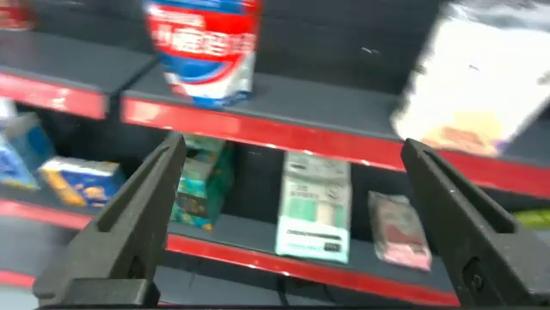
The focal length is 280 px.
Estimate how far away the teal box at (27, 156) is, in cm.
65.3
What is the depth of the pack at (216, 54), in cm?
37.7
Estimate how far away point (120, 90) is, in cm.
40.9
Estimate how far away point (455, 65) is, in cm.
32.8
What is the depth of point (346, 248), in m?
0.66
